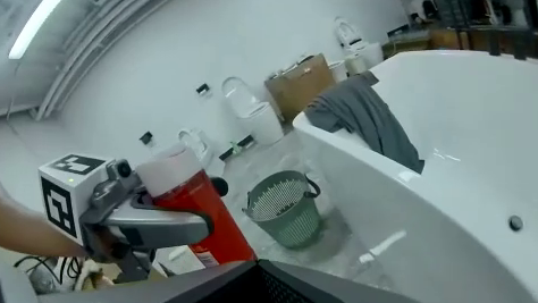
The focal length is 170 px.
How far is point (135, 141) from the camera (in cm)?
225.7
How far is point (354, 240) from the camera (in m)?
0.72
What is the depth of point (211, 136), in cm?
251.1
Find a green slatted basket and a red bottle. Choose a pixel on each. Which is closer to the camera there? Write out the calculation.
Green slatted basket: pixel (282, 205), depth ≈ 101.3 cm
Red bottle: pixel (219, 224), depth ≈ 16.4 cm
Depths: 16.4 < 101.3
Closer to the camera: red bottle
